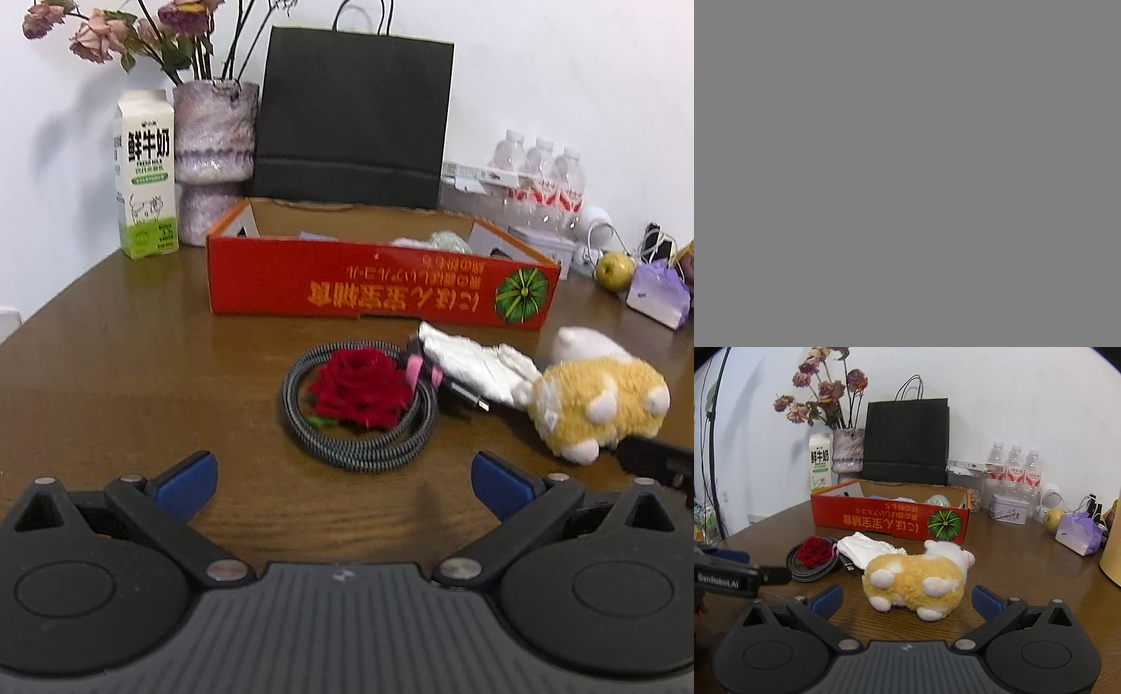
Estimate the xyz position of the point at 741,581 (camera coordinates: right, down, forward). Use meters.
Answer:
(-0.132, 0.033, 0.113)

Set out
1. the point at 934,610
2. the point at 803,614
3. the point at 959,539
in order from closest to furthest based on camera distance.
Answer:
the point at 803,614 < the point at 934,610 < the point at 959,539

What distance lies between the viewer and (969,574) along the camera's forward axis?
0.273 meters

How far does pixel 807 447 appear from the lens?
2.350 feet

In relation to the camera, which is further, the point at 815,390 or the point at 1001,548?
the point at 815,390

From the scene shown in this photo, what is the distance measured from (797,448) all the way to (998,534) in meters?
0.870

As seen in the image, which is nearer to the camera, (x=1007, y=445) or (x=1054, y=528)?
(x=1054, y=528)

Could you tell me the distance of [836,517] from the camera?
15.36 inches

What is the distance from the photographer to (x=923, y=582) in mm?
174

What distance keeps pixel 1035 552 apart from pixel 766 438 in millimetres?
1219

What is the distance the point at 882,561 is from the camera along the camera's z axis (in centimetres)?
19.0

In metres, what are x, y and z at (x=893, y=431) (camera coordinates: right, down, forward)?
(-0.044, -0.316, 0.515)

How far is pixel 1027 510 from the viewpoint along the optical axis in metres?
0.480

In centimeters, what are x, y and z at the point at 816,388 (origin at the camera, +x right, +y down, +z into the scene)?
(-39.2, -64.2, 59.3)

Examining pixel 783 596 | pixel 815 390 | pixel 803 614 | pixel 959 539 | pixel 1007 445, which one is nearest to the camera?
pixel 803 614

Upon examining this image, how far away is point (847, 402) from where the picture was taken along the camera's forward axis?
0.576 m

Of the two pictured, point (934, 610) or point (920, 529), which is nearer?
point (934, 610)

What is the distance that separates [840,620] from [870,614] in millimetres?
33

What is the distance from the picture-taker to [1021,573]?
272mm

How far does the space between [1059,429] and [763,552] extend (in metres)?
0.882

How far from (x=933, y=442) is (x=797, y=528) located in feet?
1.345

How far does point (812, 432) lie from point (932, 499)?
2.078ft

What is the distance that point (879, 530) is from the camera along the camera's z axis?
375 millimetres
